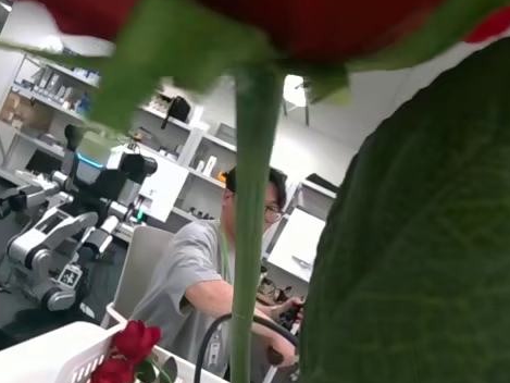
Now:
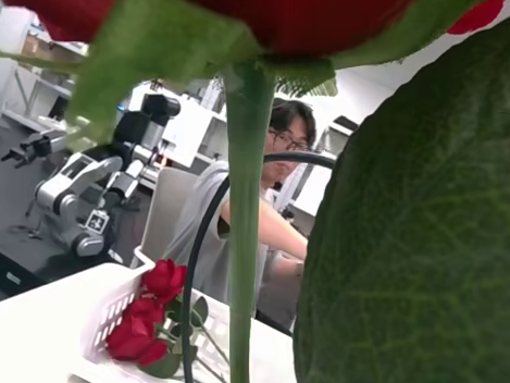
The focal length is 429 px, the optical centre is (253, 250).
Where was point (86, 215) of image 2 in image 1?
[59, 269]
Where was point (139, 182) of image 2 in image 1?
[114, 236]
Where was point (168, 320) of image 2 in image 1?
[137, 381]
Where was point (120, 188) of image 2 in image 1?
[94, 244]
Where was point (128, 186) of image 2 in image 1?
[103, 241]
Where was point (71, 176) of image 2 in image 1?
[45, 231]
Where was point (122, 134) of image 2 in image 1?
[99, 190]
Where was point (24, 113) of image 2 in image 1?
[1, 165]
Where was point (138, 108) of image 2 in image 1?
[116, 166]
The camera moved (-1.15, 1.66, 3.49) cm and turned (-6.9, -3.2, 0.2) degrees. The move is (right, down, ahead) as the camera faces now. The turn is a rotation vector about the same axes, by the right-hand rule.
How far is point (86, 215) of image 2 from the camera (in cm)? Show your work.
Same point in image 1: (59, 269)
Lens distortion: small
With the camera's turn undone = (59, 269) rotated by (6.9, 3.2, -0.2) degrees = (87, 218)
Disparity in y = 218 - 215 = 3 px, too small to triangulate
Estimated depth ≈ 225.6 cm
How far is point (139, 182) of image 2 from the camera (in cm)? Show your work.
Same point in image 1: (114, 236)
Lens distortion: small
With the camera's turn undone = (114, 236) rotated by (6.9, 3.2, -0.2) degrees = (139, 185)
Disparity in y = 185 - 182 = 3 px, too small to triangulate
Estimated depth ≈ 219.1 cm
